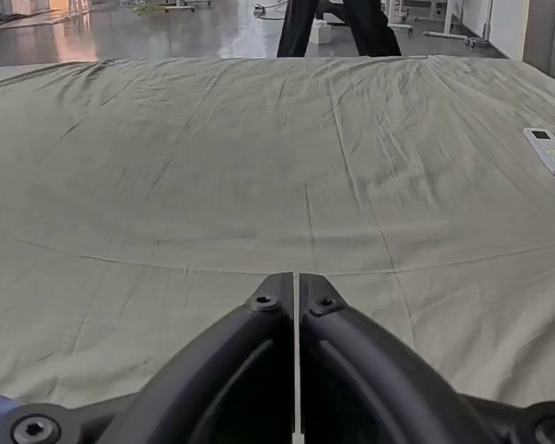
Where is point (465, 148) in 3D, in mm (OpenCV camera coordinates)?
(293, -101, 529)

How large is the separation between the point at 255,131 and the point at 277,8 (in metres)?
4.631

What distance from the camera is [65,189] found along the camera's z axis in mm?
469

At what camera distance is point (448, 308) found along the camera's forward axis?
0.318 meters

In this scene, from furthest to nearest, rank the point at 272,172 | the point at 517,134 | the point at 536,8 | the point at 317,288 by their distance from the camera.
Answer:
the point at 536,8, the point at 517,134, the point at 272,172, the point at 317,288

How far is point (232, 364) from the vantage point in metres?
0.073

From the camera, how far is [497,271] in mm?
341

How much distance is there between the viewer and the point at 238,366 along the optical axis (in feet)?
0.242

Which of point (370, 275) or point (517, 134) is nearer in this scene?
point (370, 275)

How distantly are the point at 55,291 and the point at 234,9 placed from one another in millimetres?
5291

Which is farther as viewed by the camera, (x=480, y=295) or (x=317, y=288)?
(x=480, y=295)

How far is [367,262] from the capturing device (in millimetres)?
370

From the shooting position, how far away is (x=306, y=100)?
70.1cm

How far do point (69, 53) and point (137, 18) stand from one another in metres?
1.670

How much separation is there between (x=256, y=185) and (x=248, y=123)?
0.190 meters

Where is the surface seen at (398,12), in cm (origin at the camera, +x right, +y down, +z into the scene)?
(143.5, -240.7, 375.4)

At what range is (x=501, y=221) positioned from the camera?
0.397 metres

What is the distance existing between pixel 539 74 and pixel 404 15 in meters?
3.876

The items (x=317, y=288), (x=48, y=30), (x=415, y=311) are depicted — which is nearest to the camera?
(x=317, y=288)

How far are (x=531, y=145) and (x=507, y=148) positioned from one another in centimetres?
5.4

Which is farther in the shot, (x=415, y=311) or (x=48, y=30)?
(x=48, y=30)

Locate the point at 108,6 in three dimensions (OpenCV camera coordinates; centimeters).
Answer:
(-317.0, -367.3, 553.3)

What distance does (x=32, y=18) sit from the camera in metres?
5.178
